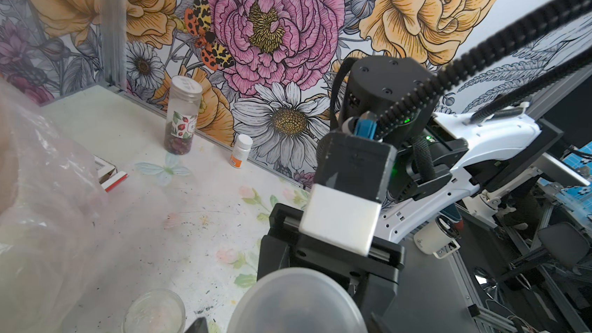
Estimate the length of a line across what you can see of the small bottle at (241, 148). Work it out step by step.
True span ~ 9.1 cm
Opposite edges: (235, 167), (246, 135)
Apparent span = sqrt((246 - 235)**2 + (167 - 135)**2) = 34 px
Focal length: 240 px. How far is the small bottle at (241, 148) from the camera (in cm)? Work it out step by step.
Distance from the camera = focal length * true span / apparent span = 240 * 9.1 / 34 = 64.2 cm
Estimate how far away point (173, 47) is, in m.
0.65
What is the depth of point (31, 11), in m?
0.46
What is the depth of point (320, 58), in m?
0.60
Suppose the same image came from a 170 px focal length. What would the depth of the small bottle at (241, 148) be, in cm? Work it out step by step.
Distance from the camera = focal length * true span / apparent span = 170 * 9.1 / 34 = 45.5 cm
